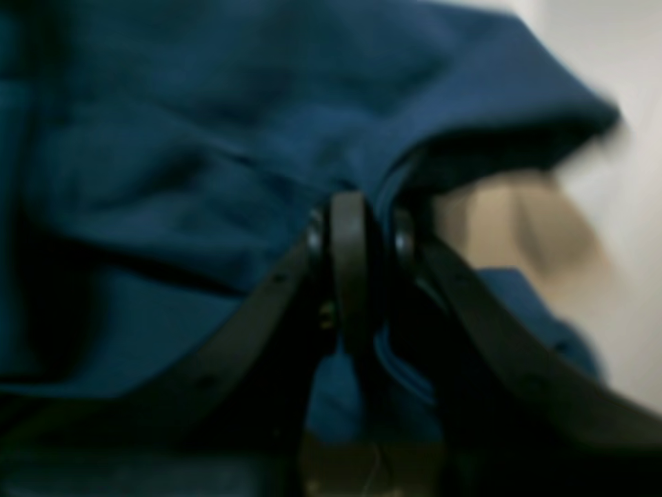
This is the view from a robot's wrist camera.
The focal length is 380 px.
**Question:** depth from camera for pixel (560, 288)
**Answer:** 21.6 centimeters.

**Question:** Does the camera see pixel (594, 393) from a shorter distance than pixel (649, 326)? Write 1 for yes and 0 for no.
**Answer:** 1

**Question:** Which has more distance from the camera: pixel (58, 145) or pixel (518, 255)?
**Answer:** Pixel (518, 255).

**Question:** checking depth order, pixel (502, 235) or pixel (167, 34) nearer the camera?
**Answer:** Pixel (167, 34).

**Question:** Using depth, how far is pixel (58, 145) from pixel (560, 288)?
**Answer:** 26.7 centimeters.

